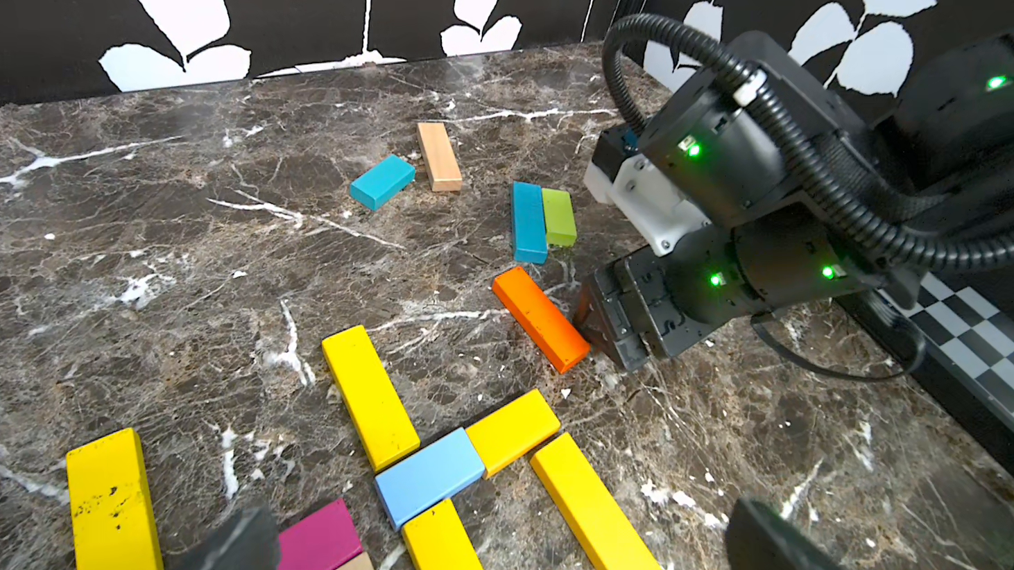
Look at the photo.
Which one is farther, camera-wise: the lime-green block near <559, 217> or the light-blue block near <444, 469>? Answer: The lime-green block.
